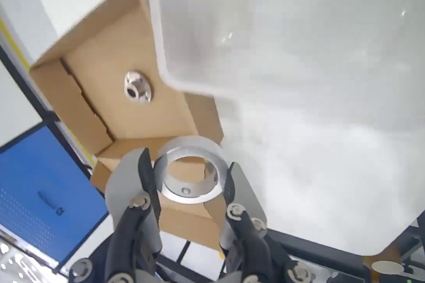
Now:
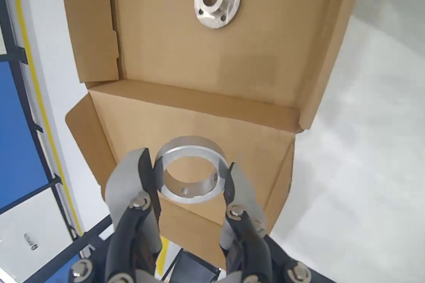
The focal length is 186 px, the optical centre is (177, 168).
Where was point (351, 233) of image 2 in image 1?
[306, 204]
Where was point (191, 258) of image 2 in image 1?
hidden
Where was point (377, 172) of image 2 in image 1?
[291, 159]
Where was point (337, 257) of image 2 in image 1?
[310, 223]
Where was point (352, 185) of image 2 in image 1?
[281, 172]
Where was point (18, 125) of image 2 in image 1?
[71, 171]
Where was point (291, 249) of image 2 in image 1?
[275, 223]
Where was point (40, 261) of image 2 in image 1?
hidden
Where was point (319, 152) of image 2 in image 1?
[245, 156]
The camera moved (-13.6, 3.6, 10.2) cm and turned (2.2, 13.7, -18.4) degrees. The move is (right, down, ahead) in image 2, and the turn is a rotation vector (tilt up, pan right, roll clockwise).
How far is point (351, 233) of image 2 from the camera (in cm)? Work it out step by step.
Match in image 1: (306, 204)
Lens distortion: too large to triangulate
Depth ≈ 24.8 cm
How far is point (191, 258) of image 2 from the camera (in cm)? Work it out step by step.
Match in image 1: hidden, so can't triangulate
Depth ≈ 162.1 cm
